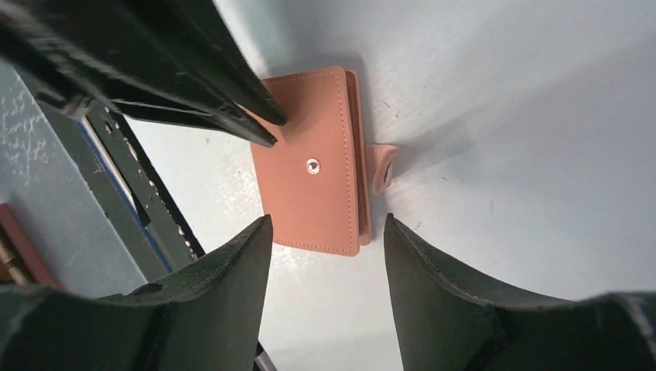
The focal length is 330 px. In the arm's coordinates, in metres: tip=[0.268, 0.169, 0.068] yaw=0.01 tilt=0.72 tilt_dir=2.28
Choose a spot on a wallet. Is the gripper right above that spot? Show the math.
Wallet: pixel (319, 168)
Spot straight below the gripper: (368, 189)
Offset right in the picture ≈ -0.026 m
Offset up in the picture ≈ 0.011 m
Picture right, in the arm's axes = (cos(yaw), sin(yaw)) = (cos(0.01), sin(0.01)) = (1.000, 0.010)
Picture up, in the arm's axes = (-sin(yaw), cos(yaw)) = (-0.010, 1.000)
Move = offset right · picture right + offset up · picture up = -0.026 · (1.000, 0.010) + 0.011 · (-0.010, 1.000) = (-0.026, 0.011) m
Target = tip + move = (0.268, 0.169) + (-0.026, 0.011) = (0.242, 0.180) m
Length of the move = √((-0.026)² + 0.011²) = 0.028 m
Lined up (within 0.02 m)? 0.028 ≥ 0.02, so no
